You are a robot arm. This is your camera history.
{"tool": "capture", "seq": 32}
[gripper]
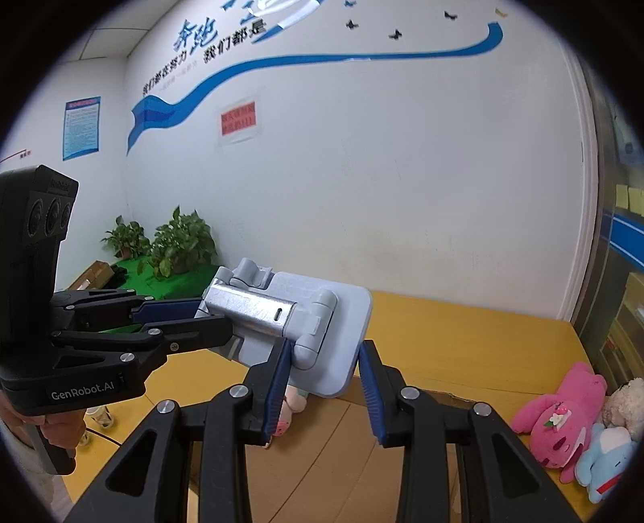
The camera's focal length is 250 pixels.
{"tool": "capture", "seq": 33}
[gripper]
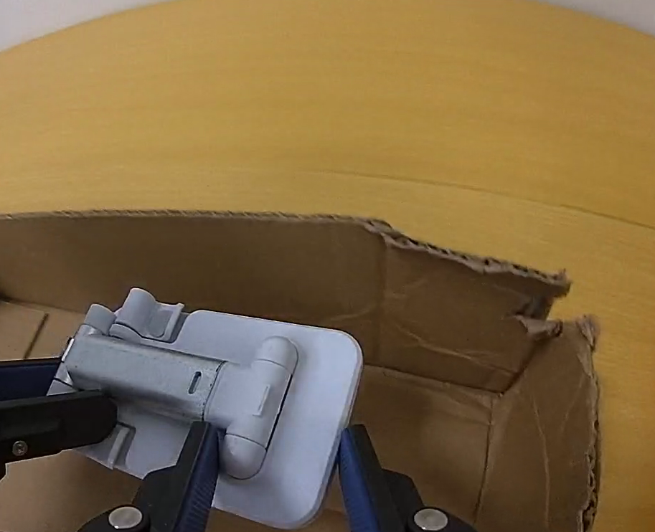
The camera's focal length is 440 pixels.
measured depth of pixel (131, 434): 11.7 centimeters.
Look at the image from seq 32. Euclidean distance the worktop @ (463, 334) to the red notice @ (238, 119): 120.1 centimeters.
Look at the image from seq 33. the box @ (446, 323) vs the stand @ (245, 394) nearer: The stand.
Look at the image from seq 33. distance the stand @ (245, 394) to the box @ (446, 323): 7.9 centimeters.
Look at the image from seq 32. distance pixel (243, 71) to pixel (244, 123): 28.3 centimeters.
